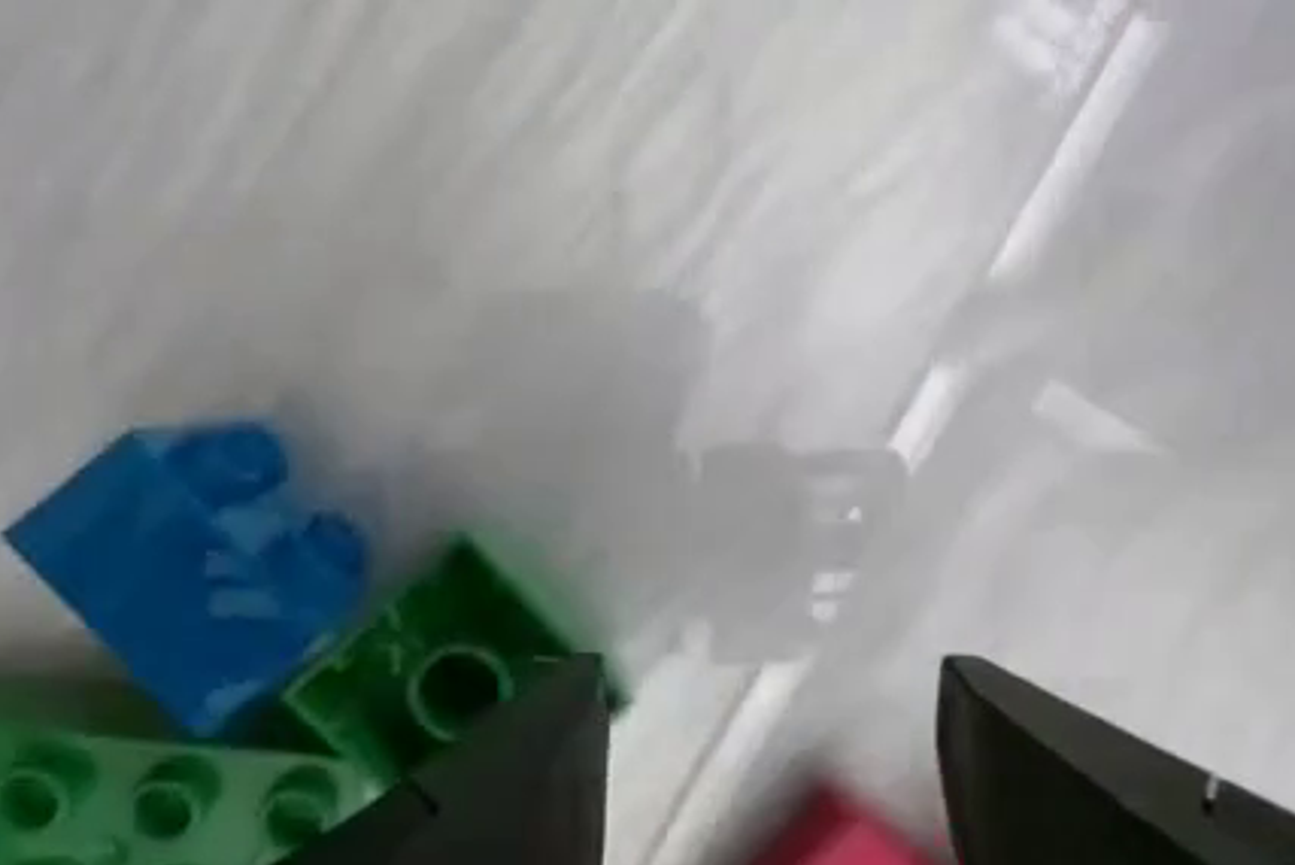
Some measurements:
how wide the blue block at (198, 569) is (inches)? Leave out the unit.
1.3
I'd like the distance from the camera to the small green block at (435, 663). (Unit: inches) Leave out the unit.
5.1
